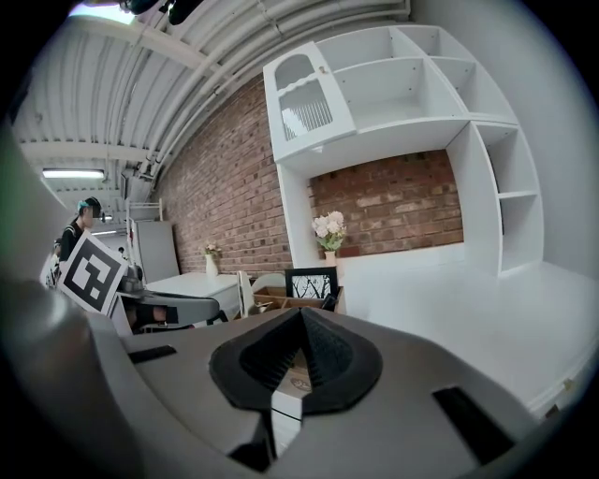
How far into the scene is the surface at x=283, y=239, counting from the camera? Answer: 88.7 centimeters.
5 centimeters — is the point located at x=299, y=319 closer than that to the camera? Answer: no
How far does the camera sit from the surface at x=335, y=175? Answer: That's 69.8 centimeters.
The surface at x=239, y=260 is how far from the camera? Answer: It's about 109.3 centimeters away.
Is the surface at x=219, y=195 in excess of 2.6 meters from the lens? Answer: no
